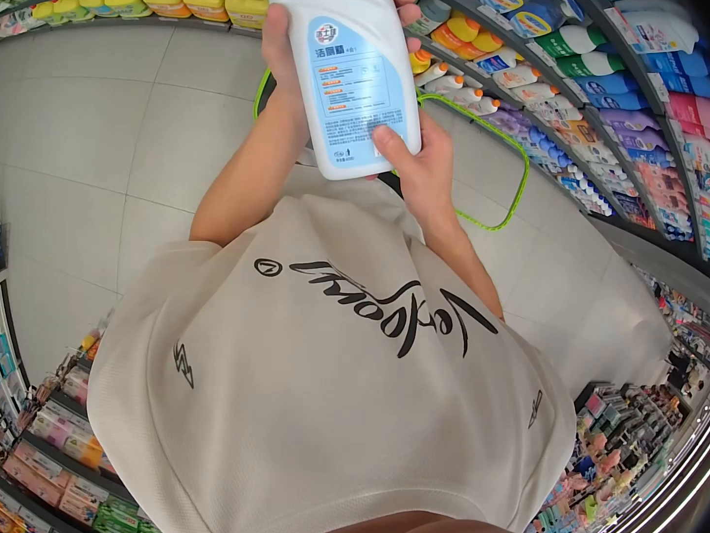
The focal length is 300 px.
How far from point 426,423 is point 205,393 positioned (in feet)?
0.43

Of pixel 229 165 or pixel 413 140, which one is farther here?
pixel 229 165

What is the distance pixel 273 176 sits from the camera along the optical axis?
12.28 inches

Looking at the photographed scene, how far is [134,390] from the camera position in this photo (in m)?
0.13

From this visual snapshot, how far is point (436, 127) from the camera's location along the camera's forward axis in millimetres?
250

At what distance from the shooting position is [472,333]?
239 millimetres

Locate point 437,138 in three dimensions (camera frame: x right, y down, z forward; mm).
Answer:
(79, -116, 253)

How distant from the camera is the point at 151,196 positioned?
125.3 cm

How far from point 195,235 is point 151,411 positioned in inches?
10.00

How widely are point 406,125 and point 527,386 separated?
24.2 cm

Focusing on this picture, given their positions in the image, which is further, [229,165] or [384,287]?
[229,165]

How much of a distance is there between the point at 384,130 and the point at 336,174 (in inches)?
2.34

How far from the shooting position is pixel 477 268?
14.49 inches

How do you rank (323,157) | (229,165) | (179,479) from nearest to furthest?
(179,479) < (323,157) < (229,165)

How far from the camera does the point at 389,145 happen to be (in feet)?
0.75

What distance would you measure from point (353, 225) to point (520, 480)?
30.3 cm

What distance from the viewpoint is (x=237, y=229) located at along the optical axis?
335 mm

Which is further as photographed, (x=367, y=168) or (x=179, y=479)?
(x=367, y=168)

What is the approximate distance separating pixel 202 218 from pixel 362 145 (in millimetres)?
213

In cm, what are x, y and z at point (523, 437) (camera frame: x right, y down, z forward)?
(13.5, 12.6, 17.5)

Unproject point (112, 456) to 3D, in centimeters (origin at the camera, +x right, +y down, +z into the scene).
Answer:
(-14.7, 12.2, 11.3)

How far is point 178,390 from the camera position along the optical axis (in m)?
0.14

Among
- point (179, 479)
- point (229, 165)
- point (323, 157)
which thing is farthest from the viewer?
point (229, 165)
